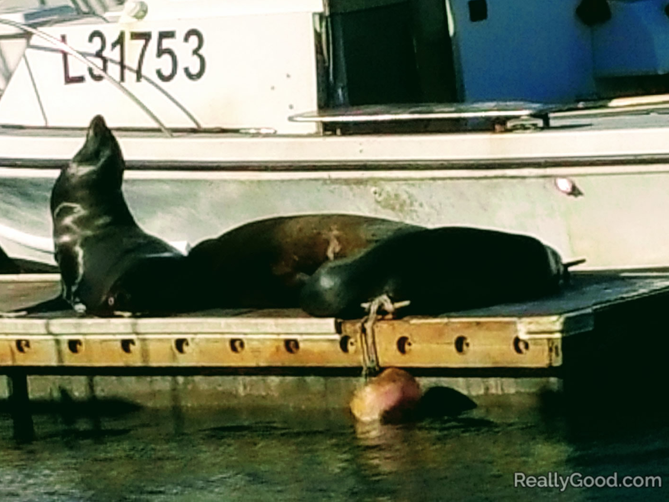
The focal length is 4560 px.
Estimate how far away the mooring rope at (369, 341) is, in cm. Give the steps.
Endpoints: (402, 300), (365, 378)
Real span ≈ 33.0 cm
Span in the image = sqrt((402 - 365)^2 + (378 - 300)^2) = 86 px
Distance from the camera = focal length * real span / span in the image = 4560 * 33.0 / 86 = 1749.8 cm
